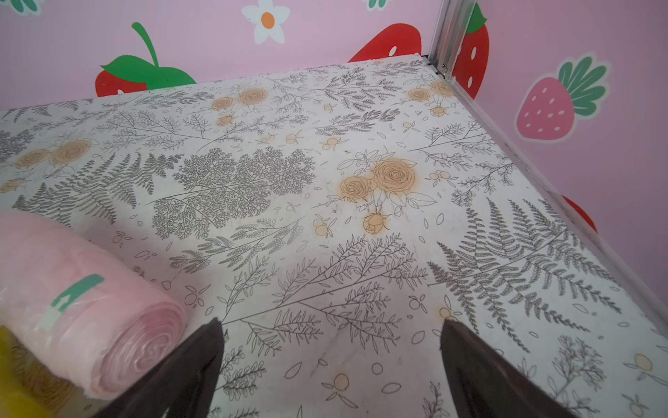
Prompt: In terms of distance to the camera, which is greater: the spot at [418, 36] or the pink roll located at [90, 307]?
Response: The spot at [418, 36] is farther.

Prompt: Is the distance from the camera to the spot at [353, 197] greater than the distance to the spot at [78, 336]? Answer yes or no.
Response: Yes

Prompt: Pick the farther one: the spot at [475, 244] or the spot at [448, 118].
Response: The more distant is the spot at [448, 118].

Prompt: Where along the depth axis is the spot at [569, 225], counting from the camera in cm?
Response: I'd say 20.5 centimeters.

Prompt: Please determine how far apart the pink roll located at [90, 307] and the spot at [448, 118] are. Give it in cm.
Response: About 36.3 centimeters.

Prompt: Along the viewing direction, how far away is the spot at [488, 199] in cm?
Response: 22.2 centimeters or so.

